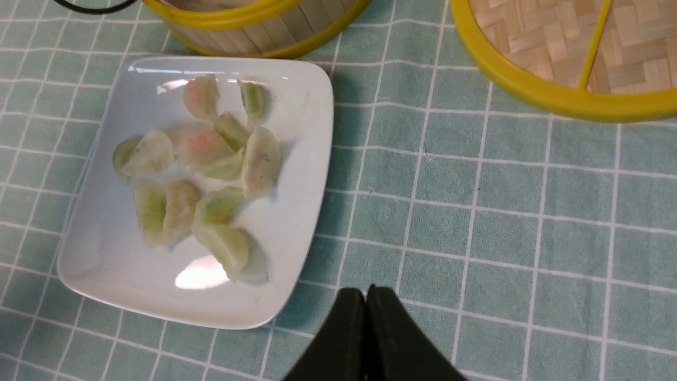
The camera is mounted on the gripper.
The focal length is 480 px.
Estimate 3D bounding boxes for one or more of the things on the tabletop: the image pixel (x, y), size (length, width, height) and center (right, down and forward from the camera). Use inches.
- white square plate: [103, 256]; [9.5, 9.5, 0.8]; [-4.9, -0.3, 17.2] in

